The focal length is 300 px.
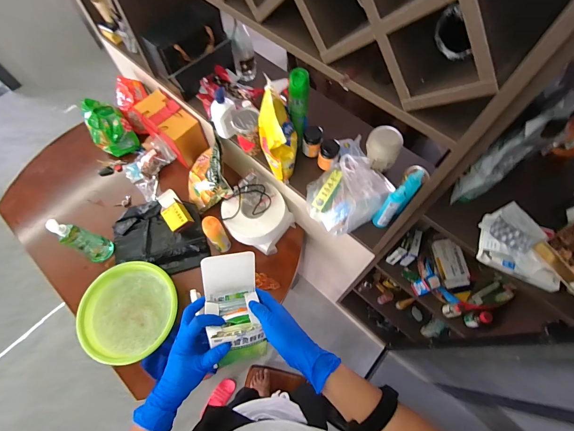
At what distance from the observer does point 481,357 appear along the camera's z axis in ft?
3.419

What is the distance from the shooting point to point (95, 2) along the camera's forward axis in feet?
3.866

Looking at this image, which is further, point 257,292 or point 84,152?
point 84,152

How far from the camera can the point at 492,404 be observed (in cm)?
142.8

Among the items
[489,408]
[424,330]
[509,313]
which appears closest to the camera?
[509,313]

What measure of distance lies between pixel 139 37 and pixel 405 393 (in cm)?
196.9

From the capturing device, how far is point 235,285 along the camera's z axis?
1.589 ft

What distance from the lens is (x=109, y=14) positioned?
1.207 m

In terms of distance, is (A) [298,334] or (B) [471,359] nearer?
(A) [298,334]

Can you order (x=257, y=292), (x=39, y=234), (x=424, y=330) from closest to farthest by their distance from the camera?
(x=257, y=292)
(x=424, y=330)
(x=39, y=234)

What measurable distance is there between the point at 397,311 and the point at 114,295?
115.4 centimetres

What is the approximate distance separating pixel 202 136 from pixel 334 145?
0.579 meters

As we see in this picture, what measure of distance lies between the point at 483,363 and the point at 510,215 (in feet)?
2.432

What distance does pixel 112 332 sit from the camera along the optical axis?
39.08 inches

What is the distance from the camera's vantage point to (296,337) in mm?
422

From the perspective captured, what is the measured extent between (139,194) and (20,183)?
21.82 inches

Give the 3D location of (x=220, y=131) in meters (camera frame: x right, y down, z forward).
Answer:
(-0.233, -0.291, 1.045)

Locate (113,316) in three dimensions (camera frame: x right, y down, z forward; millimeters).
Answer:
(-606, 354, 1009)

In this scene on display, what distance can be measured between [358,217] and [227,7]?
601 mm

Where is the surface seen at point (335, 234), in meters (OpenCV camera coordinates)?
(0.147, 0.059, 0.906)

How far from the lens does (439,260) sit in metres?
0.917

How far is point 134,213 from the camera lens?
121.3 centimetres

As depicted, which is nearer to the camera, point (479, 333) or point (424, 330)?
point (479, 333)
